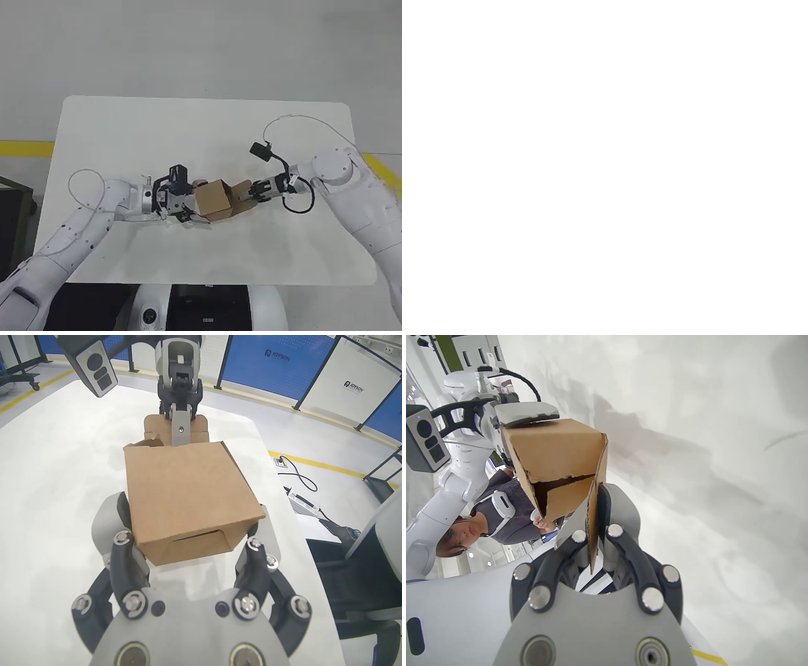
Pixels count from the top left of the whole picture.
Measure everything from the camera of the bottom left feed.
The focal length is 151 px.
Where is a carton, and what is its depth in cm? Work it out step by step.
Position in the image: (185, 498)
Opposite edges: (130, 508), (253, 493)
Apparent size = sqrt((253 - 130)**2 + (508 - 493)**2) = 124 px
Actual size ~ 8.2 cm
Distance from the camera = focal length * actual size / apparent size = 151 * 8.2 / 124 = 10.0 cm
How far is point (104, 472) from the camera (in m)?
0.247
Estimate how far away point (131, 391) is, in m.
0.451
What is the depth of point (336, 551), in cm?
54.3
